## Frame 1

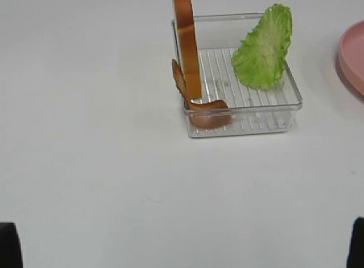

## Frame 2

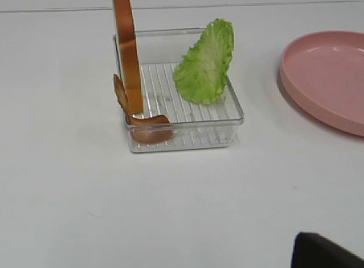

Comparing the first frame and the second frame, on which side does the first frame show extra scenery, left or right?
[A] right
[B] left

B

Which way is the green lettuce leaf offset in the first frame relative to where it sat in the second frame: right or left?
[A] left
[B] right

B

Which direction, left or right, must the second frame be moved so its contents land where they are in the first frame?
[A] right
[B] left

A

